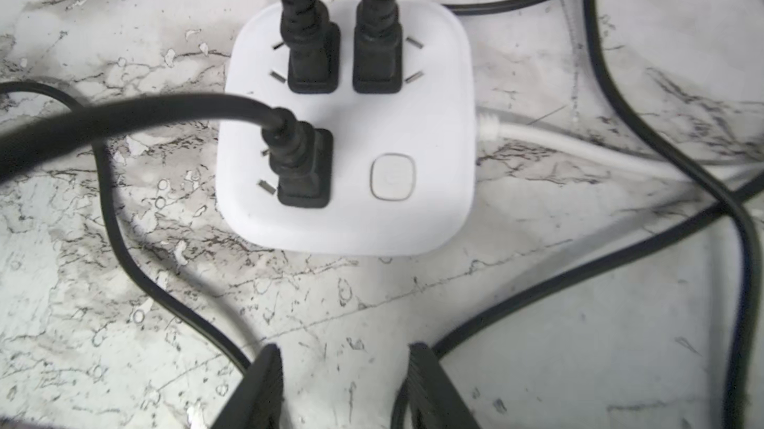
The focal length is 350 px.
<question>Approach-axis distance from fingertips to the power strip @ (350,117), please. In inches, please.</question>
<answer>2.6 inches in the pointing direction.</answer>
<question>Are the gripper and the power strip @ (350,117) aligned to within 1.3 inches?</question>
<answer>No.</answer>
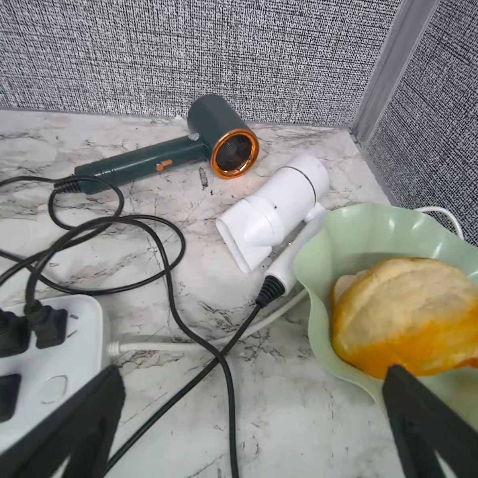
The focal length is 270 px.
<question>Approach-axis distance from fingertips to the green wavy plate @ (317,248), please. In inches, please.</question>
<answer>7.0 inches in the pointing direction.</answer>
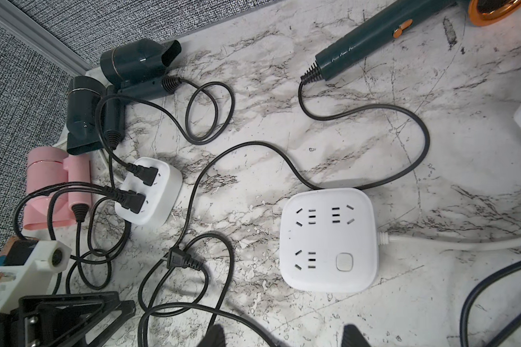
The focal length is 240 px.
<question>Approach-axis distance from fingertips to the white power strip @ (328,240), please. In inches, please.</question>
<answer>5.6 inches in the pointing direction.</answer>
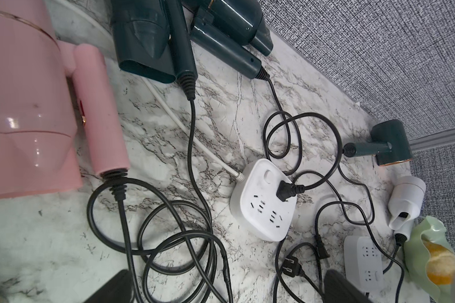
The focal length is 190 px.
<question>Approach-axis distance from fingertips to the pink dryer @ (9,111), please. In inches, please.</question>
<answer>2.9 inches in the pointing direction.</answer>
